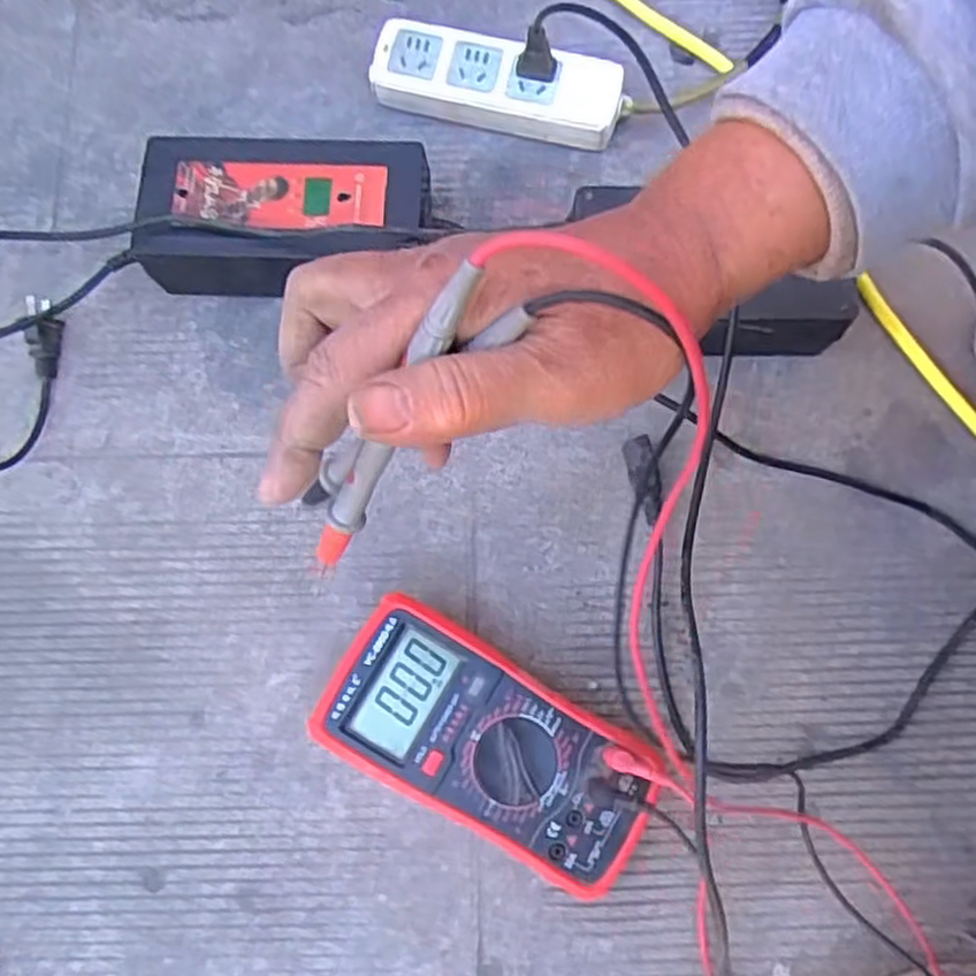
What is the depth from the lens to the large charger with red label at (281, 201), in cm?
51.9
